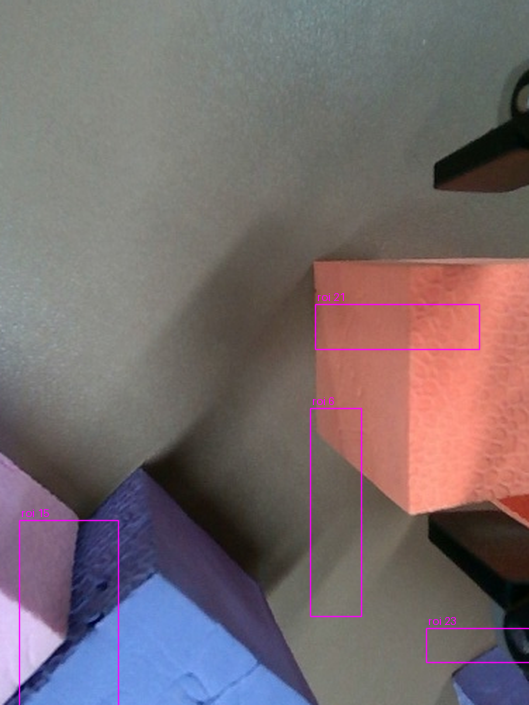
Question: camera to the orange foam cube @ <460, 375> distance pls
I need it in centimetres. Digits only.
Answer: 13.0

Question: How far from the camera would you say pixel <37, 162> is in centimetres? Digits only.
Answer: 15.4

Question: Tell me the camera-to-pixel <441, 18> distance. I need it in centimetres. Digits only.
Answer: 18.1

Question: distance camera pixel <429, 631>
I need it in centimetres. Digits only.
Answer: 21.8

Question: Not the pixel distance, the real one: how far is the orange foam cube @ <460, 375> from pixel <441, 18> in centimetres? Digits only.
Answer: 13.2

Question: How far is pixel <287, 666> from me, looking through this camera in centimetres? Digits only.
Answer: 14.8

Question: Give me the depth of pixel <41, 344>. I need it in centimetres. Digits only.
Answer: 16.3

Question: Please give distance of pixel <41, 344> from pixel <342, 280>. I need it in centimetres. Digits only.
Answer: 9.2

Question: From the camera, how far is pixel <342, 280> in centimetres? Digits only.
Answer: 16.2

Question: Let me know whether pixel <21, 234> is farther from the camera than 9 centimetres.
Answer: yes

